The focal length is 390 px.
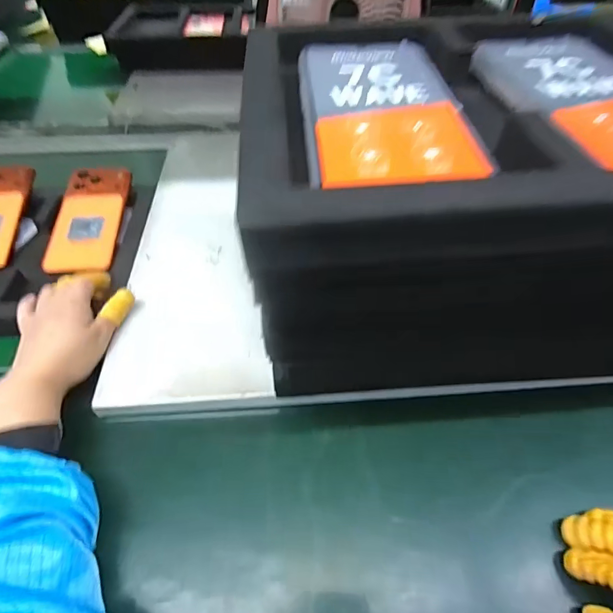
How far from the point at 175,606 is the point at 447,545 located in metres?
0.188

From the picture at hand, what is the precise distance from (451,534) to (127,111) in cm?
75.8

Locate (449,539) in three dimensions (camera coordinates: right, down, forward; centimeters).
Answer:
(10.2, 16.7, 28.1)

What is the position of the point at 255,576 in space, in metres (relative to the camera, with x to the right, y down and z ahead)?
(-0.035, 0.186, 0.269)

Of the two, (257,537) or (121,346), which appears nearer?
(257,537)

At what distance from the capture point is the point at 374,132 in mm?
182

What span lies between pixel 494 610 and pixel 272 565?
5.83 inches

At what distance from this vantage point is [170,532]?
0.286 metres

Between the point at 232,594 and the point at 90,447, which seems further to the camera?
the point at 90,447

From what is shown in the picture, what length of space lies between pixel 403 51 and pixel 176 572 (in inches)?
14.73

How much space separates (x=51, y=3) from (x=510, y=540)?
1323 millimetres

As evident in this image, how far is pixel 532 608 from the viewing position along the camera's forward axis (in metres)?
0.255

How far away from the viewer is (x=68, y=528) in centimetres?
23.9

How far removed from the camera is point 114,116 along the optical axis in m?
0.647

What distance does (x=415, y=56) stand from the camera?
0.239 meters

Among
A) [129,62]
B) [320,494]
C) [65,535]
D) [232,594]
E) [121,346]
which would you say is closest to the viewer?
[65,535]

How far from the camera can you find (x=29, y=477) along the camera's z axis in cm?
24.3

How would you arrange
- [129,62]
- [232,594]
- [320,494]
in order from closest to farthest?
[232,594] < [320,494] < [129,62]

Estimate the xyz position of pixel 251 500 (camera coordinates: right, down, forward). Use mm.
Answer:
(-43, 151, 304)

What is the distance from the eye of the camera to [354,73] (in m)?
0.228

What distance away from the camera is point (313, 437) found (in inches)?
12.91

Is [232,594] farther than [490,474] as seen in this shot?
No
